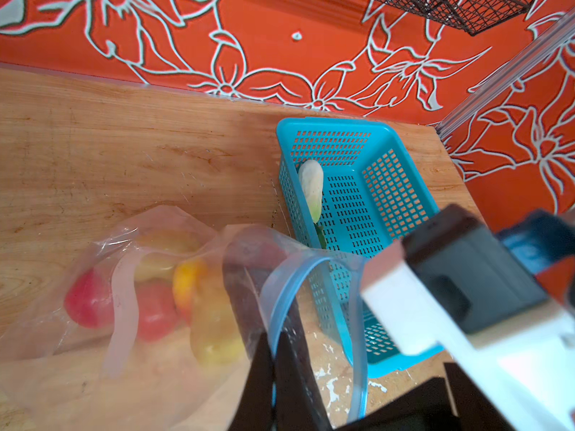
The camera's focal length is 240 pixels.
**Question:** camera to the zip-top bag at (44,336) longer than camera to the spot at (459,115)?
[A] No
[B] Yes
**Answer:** A

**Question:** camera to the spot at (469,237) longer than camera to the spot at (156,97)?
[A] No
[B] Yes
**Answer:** A

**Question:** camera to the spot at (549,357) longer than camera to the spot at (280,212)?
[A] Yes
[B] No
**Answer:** B

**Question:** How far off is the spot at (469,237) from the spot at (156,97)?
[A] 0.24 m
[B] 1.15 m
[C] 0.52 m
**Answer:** C

